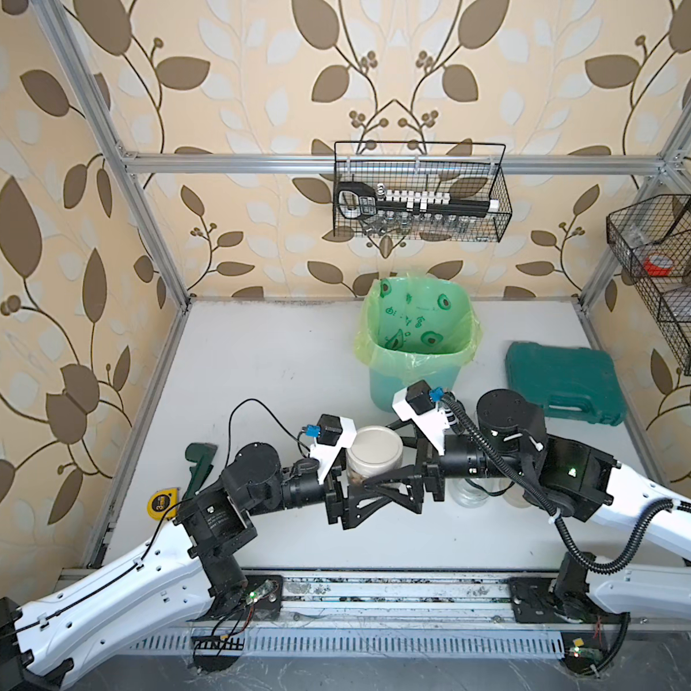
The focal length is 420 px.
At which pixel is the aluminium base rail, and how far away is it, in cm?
(272, 597), 74.7 cm
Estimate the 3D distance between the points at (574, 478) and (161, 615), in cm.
56.9
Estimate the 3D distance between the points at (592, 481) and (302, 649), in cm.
55.8
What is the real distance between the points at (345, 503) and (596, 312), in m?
1.028
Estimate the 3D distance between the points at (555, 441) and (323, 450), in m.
0.292
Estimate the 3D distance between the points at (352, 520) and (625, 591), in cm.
38.7
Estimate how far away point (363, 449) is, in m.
0.583
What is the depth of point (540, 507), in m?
0.494
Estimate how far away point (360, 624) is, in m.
0.729
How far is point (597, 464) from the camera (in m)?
0.490
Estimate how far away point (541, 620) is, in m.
0.724
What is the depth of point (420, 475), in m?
0.514
